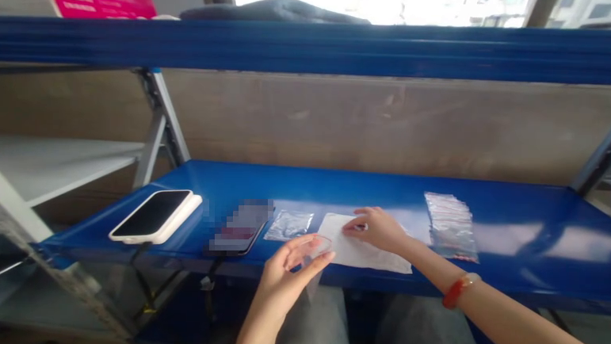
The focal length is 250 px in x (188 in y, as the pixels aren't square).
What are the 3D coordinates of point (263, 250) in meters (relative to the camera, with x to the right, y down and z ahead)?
(-0.066, 0.174, 0.465)

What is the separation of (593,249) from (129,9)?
1.134 metres

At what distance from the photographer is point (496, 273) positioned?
0.681 metres

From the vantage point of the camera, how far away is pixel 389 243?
385 millimetres

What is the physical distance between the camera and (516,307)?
24.5 cm

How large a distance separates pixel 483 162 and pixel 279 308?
1.106 meters

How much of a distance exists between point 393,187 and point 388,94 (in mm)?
524

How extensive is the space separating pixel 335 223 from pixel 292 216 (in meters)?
0.093

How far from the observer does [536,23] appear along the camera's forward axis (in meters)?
0.536

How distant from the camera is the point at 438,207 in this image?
0.513 meters

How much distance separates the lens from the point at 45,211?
1529 mm

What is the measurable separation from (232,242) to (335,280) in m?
0.201

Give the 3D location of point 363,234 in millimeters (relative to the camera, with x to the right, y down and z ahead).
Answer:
(97, 132, 415)

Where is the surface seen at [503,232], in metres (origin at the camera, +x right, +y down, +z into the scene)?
(0.543, 0.219, 0.648)

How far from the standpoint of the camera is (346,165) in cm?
124.6

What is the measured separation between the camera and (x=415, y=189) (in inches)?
25.43

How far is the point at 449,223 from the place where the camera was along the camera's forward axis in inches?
18.41
